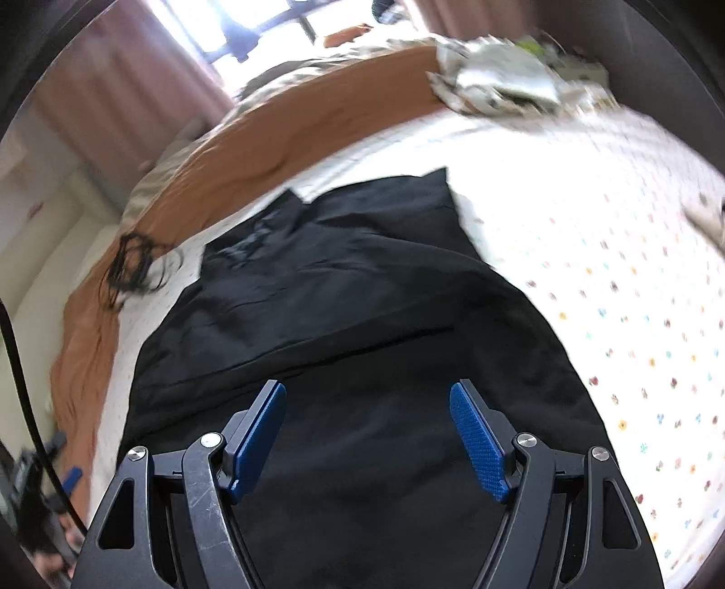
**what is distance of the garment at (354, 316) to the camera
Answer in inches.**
Maybe 7.7 in.

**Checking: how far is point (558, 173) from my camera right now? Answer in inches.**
Depth: 8.9 in.

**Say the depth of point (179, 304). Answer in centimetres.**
Maybe 37.2 cm.

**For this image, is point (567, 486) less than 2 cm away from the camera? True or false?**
false

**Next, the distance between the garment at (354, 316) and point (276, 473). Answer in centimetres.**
I'd say 12.6 cm.

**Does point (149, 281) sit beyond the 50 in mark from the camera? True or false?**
false

